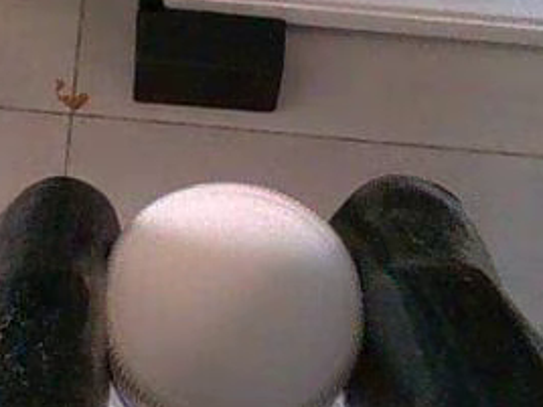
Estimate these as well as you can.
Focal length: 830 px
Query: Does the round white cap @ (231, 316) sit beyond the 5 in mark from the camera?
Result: Nope
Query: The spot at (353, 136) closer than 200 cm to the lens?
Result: Yep
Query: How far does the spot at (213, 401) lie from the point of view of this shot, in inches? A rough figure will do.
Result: Its depth is about 3 in.
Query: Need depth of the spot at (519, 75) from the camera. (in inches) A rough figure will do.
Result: It's roughly 27 in from the lens.
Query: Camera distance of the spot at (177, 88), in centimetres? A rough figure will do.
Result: Approximately 64 cm.
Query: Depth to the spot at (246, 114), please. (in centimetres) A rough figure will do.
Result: About 66 cm from the camera.
